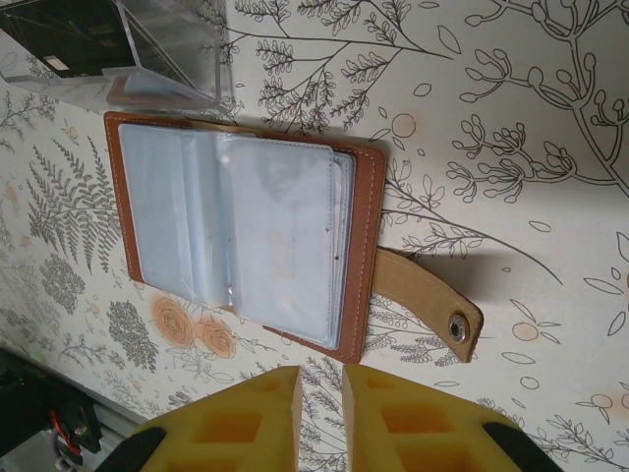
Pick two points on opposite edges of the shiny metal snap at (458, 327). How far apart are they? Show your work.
Actual size ~ 1.0 cm
Opposite edges: (458, 313), (458, 342)
Apparent size = 342 - 313 = 29 px
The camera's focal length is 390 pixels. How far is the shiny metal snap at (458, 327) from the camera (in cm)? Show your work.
Distance from the camera = focal length * actual size / apparent size = 390 * 1.0 / 29 = 13.4 cm
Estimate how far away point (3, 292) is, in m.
0.407
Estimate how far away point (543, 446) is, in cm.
15.5
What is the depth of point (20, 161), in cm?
29.6
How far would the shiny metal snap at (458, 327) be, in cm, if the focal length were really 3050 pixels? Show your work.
Distance from the camera = focal length * actual size / apparent size = 3050 * 1.0 / 29 = 105.2 cm
